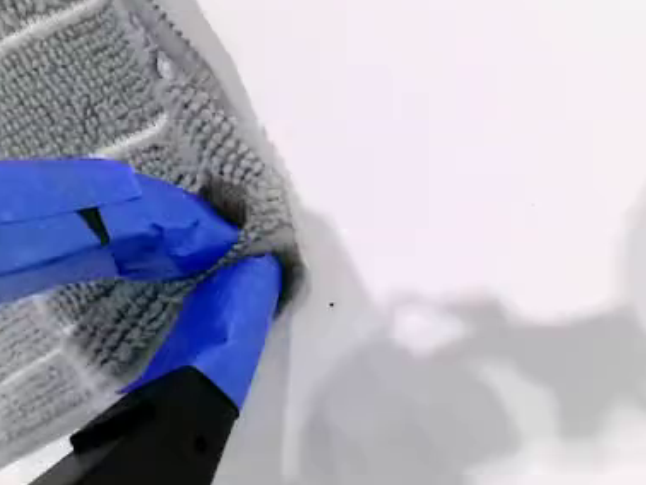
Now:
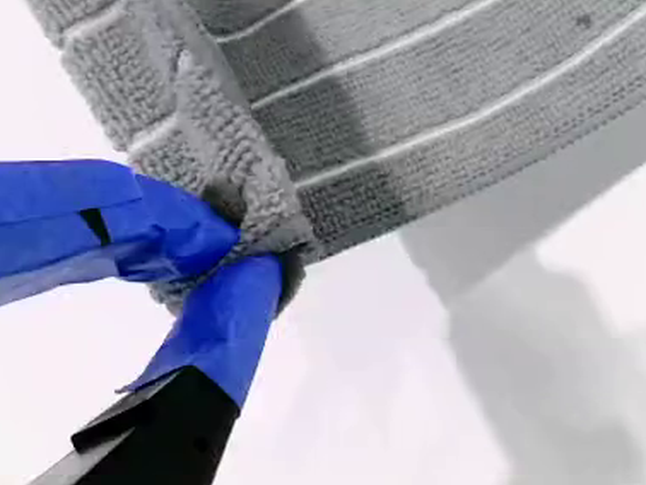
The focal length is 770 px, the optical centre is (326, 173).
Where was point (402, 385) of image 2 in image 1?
out of view
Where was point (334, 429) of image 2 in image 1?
out of view
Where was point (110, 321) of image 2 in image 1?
out of view
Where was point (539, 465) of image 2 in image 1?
out of view
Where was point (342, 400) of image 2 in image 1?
out of view
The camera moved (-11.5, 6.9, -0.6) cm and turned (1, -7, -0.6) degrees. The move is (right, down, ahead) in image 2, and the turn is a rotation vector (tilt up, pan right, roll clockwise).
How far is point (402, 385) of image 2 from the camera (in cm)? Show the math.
In image 1: out of view, so can't triangulate
Depth by eye ≈ 21.0 cm
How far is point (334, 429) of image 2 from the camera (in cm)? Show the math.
In image 1: out of view, so can't triangulate
Depth by eye ≈ 22.3 cm
